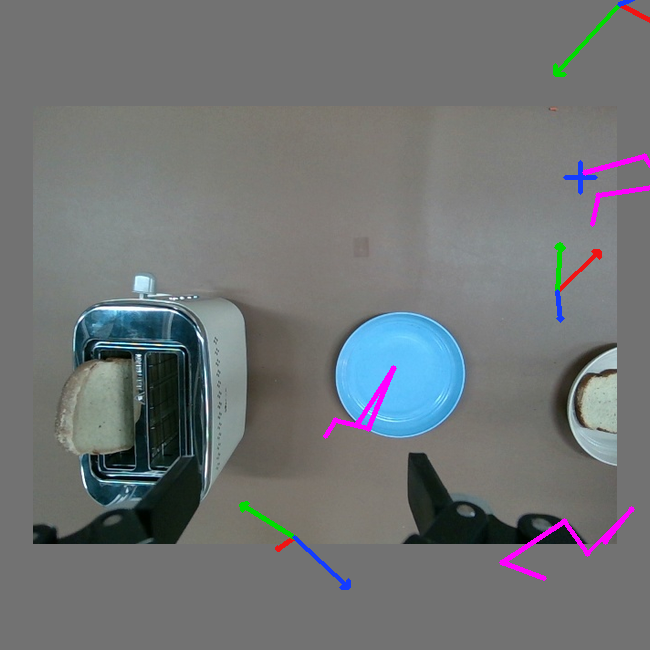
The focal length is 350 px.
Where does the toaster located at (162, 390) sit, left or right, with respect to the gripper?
left
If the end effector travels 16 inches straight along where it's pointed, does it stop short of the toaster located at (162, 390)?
No
